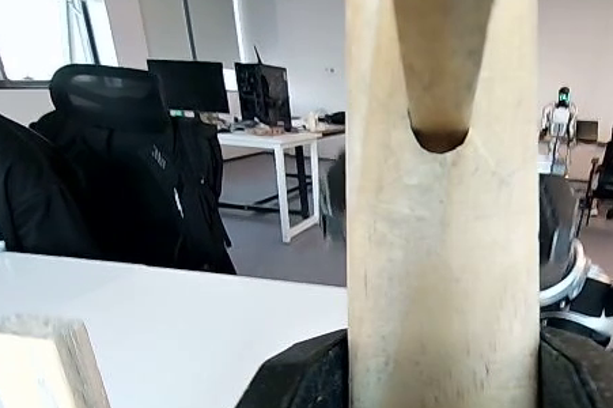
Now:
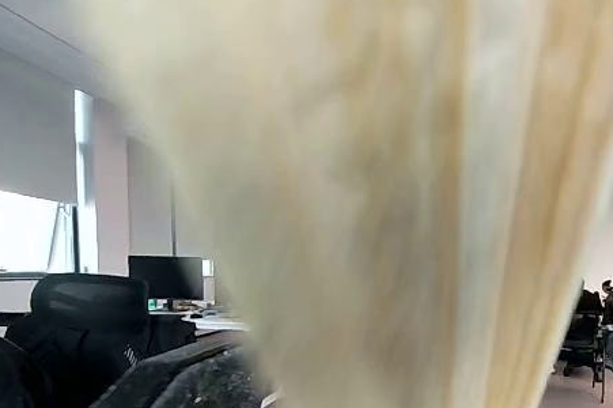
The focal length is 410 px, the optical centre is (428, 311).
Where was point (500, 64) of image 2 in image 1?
out of view
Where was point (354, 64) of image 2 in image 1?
out of view
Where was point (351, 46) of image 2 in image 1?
out of view
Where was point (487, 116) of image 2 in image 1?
out of view
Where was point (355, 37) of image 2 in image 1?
out of view
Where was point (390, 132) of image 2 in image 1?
out of view
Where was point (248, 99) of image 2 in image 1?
out of view
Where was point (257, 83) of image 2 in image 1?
out of view
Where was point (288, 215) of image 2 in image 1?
out of view
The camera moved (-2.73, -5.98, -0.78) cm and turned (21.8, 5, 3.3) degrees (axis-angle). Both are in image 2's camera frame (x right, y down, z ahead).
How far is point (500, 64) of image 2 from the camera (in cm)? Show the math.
Same point in image 1: out of view, so can't triangulate
Depth by eye: about 5.2 cm
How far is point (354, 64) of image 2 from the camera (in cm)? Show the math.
Same point in image 1: out of view, so can't triangulate
Depth by eye: about 5.3 cm
